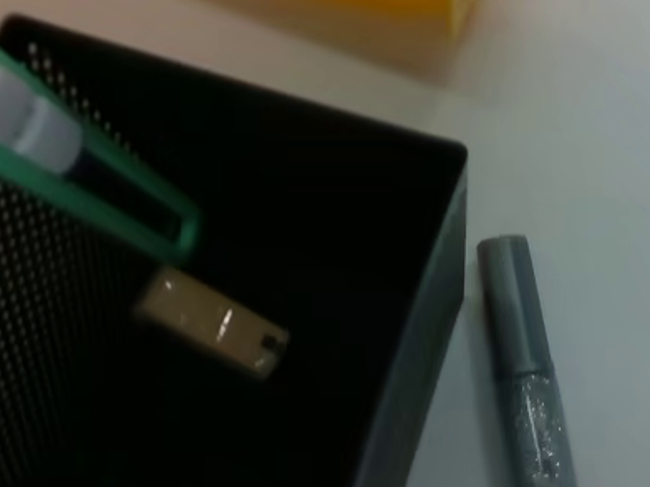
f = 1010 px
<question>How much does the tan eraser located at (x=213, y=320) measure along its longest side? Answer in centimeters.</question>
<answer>3.2 centimeters.</answer>
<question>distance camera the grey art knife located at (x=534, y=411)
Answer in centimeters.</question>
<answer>22.4 centimeters.</answer>
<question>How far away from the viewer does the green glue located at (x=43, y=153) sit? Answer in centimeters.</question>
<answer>16.6 centimeters.</answer>
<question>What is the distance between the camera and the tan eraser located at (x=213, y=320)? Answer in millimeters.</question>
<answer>217 millimeters.</answer>
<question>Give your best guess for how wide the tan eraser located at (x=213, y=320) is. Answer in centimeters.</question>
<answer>1.2 centimeters.</answer>
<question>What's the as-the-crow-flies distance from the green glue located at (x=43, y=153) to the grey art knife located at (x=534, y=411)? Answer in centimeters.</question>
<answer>11.9 centimeters.</answer>
